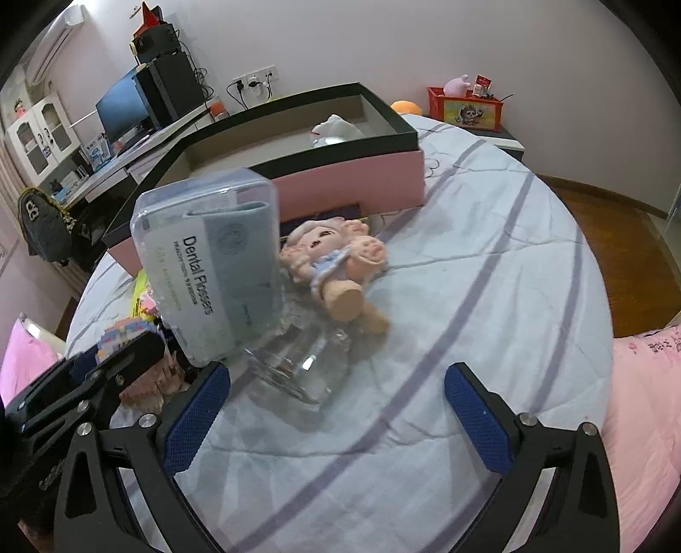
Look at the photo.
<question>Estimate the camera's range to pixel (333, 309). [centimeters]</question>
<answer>About 10.8 cm</answer>
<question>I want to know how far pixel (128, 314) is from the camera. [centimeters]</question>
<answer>About 17.8 cm</answer>
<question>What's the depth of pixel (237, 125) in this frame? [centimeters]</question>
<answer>About 30.4 cm</answer>
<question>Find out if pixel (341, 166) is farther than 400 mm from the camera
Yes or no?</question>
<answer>No</answer>
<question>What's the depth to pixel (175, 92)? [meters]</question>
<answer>About 0.789 m</answer>
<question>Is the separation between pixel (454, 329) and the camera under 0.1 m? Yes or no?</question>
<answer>No</answer>
